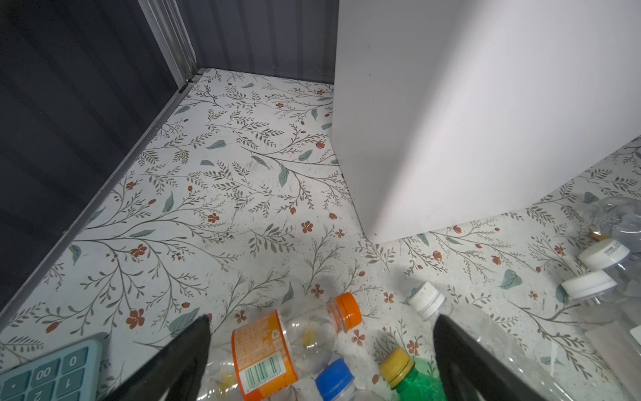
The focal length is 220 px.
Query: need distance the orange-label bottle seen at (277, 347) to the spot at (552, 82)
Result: 24.9 cm
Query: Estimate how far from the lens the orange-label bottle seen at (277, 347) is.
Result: 18.1 cm
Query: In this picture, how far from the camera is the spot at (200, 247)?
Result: 28.3 cm
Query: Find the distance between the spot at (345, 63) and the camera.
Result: 25.8 cm
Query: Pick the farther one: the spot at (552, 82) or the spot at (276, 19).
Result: the spot at (276, 19)
